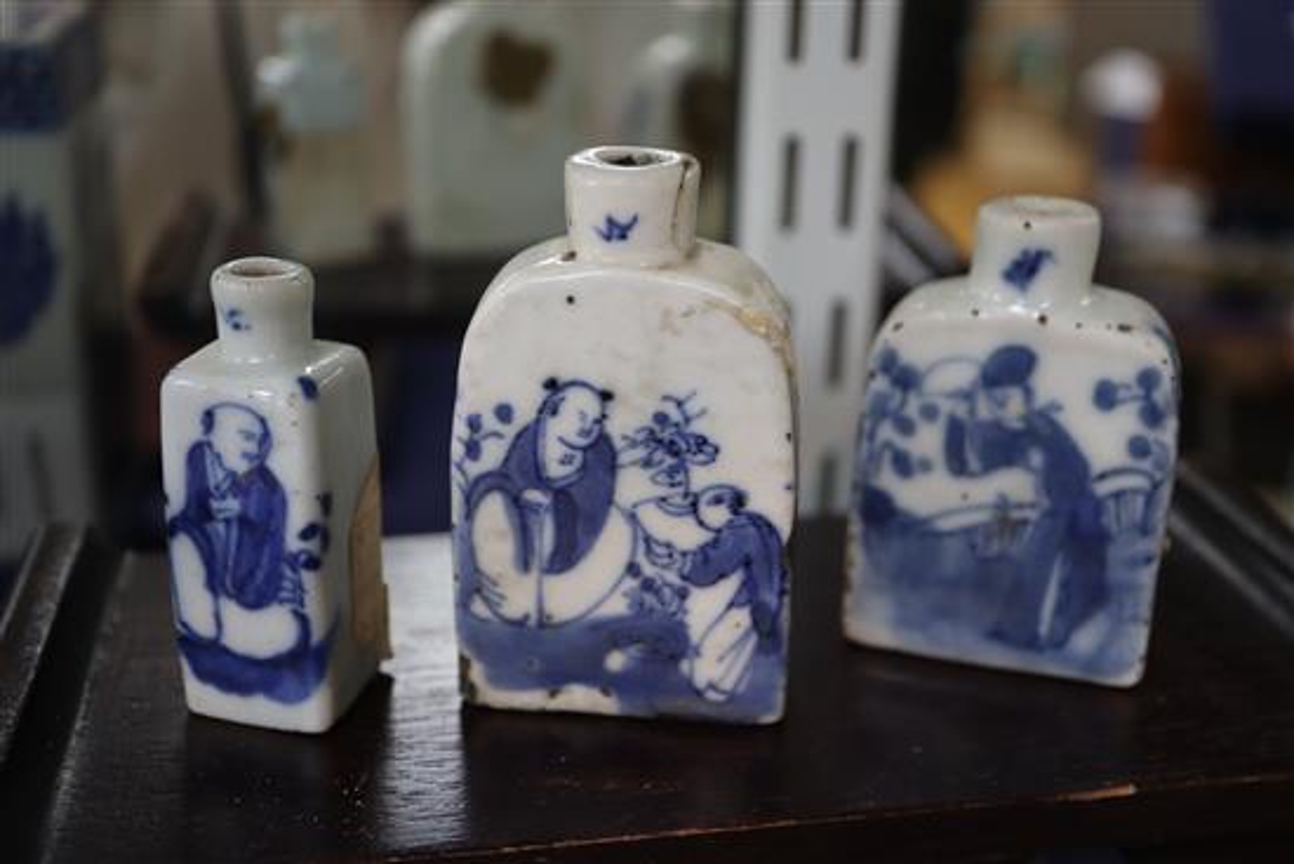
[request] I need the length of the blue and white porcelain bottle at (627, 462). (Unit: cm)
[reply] From one end to the other, the blue and white porcelain bottle at (627, 462) is roughly 7.4 centimeters.
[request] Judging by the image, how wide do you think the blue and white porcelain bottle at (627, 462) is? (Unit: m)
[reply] To fit around the blue and white porcelain bottle at (627, 462), the fingers should spread 0.044 meters.
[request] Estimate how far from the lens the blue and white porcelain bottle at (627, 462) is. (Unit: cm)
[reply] In this image, the depth of the blue and white porcelain bottle at (627, 462) is roughly 30.1 centimeters.
